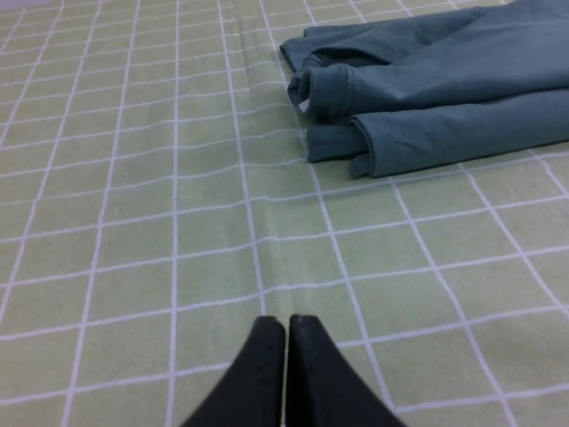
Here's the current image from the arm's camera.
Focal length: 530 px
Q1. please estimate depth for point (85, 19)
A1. 628 mm

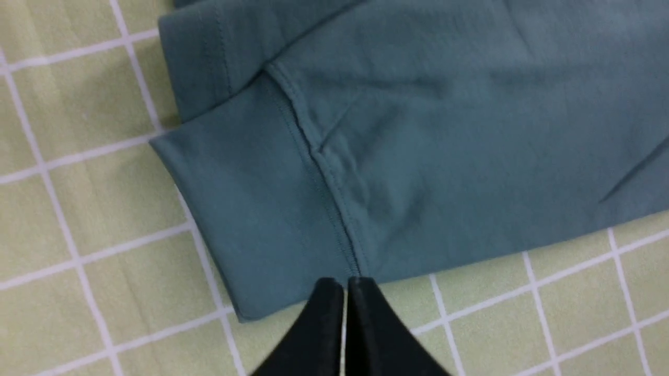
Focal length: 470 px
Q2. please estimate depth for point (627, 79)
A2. 234 mm

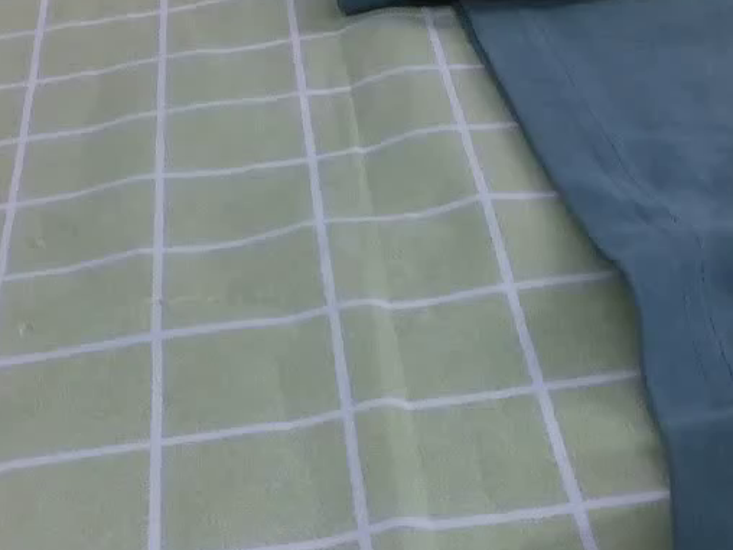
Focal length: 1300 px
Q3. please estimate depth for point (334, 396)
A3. 319 mm

